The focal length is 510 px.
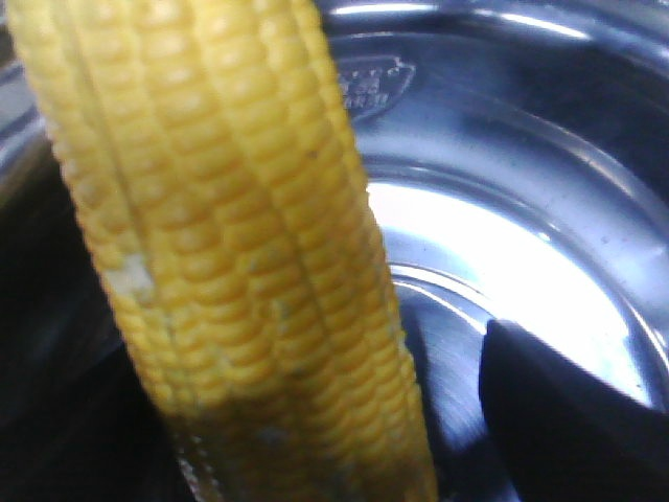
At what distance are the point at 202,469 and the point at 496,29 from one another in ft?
0.364

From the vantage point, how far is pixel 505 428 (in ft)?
0.343

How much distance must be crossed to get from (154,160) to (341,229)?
2.8 cm

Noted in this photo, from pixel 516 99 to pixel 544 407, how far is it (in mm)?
79

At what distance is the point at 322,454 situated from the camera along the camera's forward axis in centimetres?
8.4

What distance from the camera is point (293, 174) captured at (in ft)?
0.236

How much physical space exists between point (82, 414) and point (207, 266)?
0.109 ft

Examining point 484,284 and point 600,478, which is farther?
point 484,284

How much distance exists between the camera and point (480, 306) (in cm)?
16.3

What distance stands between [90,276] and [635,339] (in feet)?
0.471

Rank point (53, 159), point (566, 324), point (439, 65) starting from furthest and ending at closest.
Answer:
point (566, 324) > point (439, 65) > point (53, 159)

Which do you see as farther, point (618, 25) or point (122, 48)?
point (618, 25)

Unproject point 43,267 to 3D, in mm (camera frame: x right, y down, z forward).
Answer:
(-62, 8, 116)

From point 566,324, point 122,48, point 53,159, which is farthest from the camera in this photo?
point 566,324

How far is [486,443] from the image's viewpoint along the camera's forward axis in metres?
0.156

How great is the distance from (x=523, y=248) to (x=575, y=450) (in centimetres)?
8.3

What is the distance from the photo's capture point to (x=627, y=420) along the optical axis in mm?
76

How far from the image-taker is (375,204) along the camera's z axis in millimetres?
168

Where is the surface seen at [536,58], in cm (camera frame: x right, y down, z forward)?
(5.1, -4.1, 12.4)

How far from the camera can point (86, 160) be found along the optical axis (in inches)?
2.76

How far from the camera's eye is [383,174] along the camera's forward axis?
16.7 cm

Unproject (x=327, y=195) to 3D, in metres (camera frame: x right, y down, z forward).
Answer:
(0.001, -0.005, 0.075)

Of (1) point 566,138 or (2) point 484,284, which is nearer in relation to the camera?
(1) point 566,138
